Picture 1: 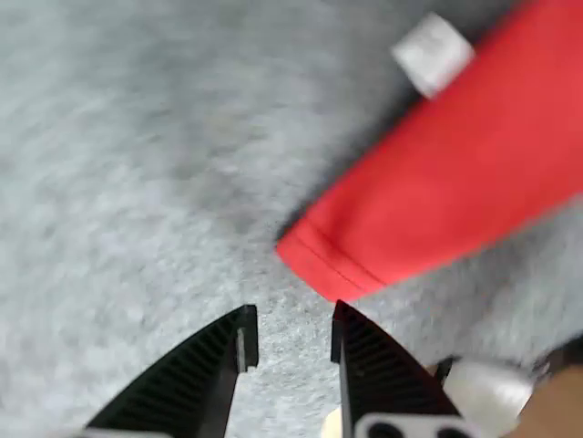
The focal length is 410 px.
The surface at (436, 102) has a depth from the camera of 0.13 m.
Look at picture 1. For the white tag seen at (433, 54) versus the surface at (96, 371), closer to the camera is the white tag seen at (433, 54).
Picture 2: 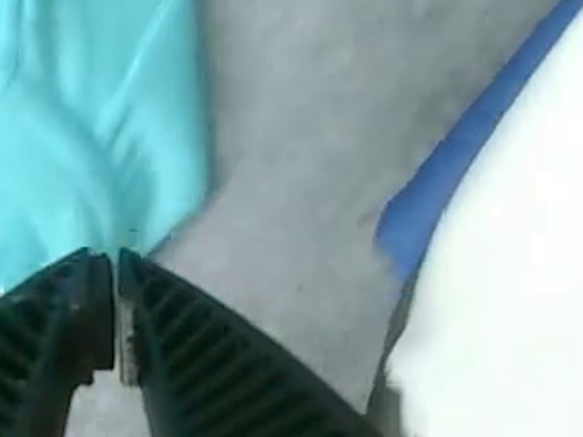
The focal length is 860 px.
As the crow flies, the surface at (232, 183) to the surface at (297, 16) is 0.04 m.
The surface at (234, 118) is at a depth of 0.19 m.
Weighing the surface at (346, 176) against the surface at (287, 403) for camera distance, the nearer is the surface at (287, 403).
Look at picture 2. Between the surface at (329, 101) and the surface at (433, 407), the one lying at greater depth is the surface at (329, 101).
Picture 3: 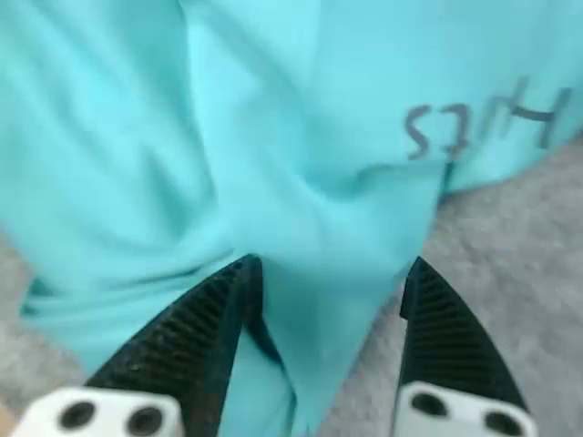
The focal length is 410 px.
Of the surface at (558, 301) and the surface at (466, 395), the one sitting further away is the surface at (558, 301).
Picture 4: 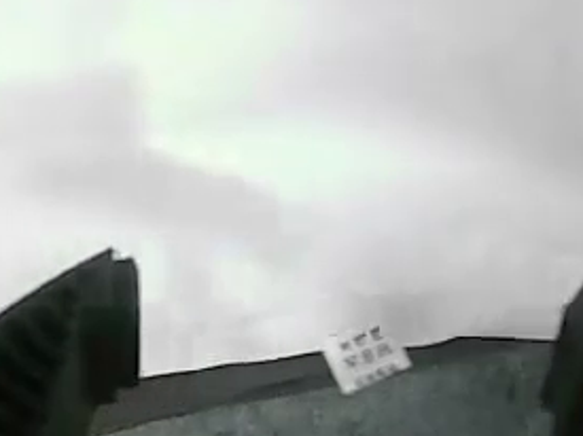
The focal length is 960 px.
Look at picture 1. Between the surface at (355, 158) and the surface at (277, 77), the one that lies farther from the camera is the surface at (355, 158).
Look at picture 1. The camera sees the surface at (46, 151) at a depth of 0.11 m.
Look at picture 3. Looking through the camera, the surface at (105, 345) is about 0.16 m away.
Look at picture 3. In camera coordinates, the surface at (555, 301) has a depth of 0.16 m.
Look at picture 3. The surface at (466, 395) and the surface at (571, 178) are 0.11 m apart.
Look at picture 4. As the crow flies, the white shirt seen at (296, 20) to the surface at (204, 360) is 0.07 m.
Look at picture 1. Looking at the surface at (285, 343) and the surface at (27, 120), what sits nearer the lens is the surface at (27, 120).
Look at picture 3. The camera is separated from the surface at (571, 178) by 0.15 m.
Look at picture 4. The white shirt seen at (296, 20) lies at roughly 0.17 m from the camera.
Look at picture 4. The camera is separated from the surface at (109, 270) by 0.13 m.
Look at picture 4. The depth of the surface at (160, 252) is 0.18 m.
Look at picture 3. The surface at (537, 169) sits 0.15 m from the camera.
